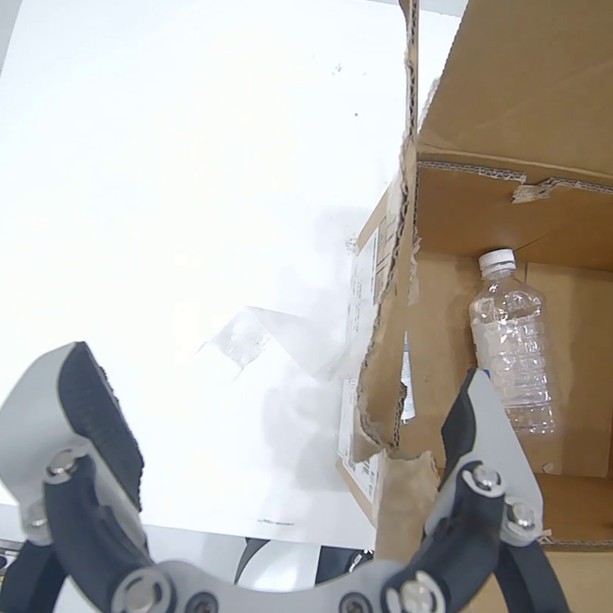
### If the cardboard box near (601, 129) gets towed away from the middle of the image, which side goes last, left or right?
Left.

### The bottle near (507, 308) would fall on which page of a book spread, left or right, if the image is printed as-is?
Right.

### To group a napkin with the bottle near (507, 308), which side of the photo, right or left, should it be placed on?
Right.

